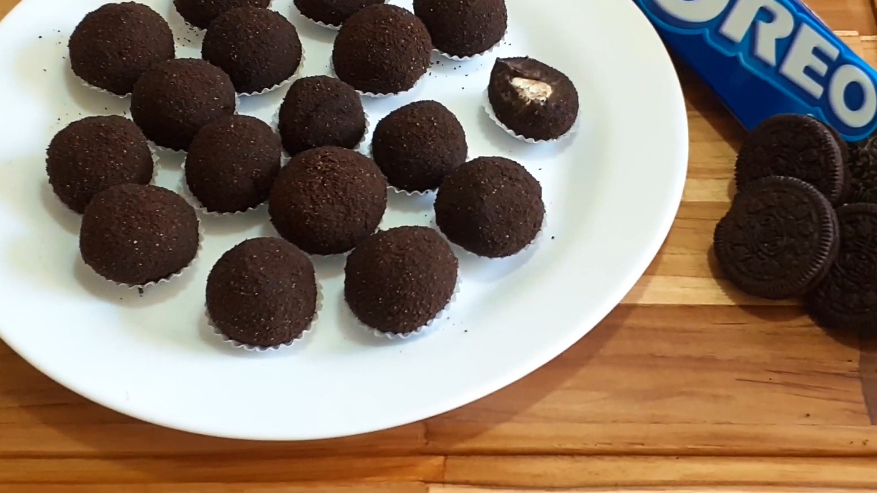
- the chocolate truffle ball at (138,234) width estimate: 4.1 cm
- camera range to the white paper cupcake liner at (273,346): 42.0 cm
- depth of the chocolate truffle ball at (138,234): 42.1 cm
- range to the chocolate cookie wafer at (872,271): 43.3 cm
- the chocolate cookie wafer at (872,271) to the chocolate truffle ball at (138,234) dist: 25.4 cm
